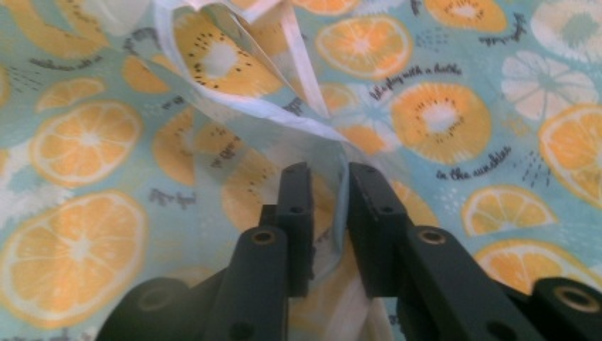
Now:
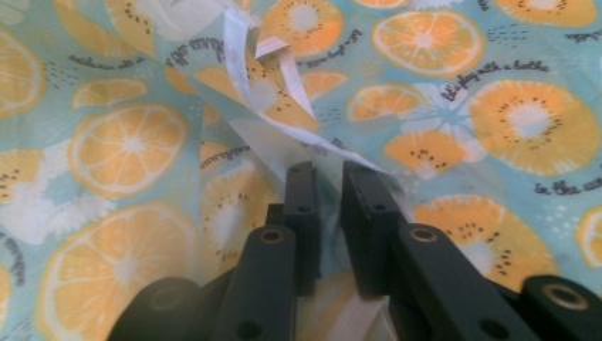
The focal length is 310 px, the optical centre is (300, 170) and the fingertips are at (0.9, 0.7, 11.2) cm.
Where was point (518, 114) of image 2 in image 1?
[431, 112]
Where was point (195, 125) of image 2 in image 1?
[149, 122]
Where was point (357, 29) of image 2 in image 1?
[303, 34]
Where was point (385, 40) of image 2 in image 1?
[327, 45]
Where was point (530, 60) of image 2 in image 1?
[447, 64]
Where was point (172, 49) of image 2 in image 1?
[121, 42]
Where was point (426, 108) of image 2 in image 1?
[355, 106]
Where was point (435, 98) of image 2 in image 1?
[363, 97]
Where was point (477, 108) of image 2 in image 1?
[398, 107]
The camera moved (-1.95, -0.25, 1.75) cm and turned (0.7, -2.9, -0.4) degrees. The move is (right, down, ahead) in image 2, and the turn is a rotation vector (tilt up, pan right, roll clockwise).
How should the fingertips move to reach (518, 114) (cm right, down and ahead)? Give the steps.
Same point in image 1: (431, 112)
Lens distortion: small
Without the rotation = (431, 112) rotated by (-0.7, 2.9, 0.4) degrees = (450, 116)
Disparity in x = 450 - 518 = -68 px
Pixels from centre = 450 - 300 = 150 px
Depth = (focal length · move right - pixels from centre · move ahead) / disparity = (310 · (-1.95) - 150 · 1.75) / (-68) = (-604.5 - 262.5) / (-68) = -867 / (-68) = 12.8 cm
Right of the camera ≈ 9.2 cm
Down from the camera ≈ -2.3 cm
Offset = (right, down, depth) - fingertips = (9.2, -2.3, 12.8) - (0.9, 0.7, 11.2) = (8.3, -3.0, 1.6) cm
Is that point where the fingertips would close? no
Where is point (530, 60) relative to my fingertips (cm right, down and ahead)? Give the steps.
Same point in image 1: (447, 64)
Lens distortion: small
Without the rotation = (447, 64) rotated by (-0.7, 2.9, 0.4) degrees = (467, 67)
Disparity in x = 467 - 530 = -63 px
Pixels from centre = 467 - 300 = 167 px
Depth = (focal length · move right - pixels from centre · move ahead) / disparity = (310 · (-1.95) - 167 · 1.75) / (-63) = (-604.5 - 292.25) / (-63) = -896.75 / (-63) = 14.2 cm
Right of the camera ≈ 10.7 cm
Down from the camera ≈ -5.1 cm
Offset = (right, down, depth) - fingertips = (10.7, -5.1, 14.2) - (0.9, 0.7, 11.2) = (9.8, -5.8, 3.0) cm
Is that point where the fingertips would close? no
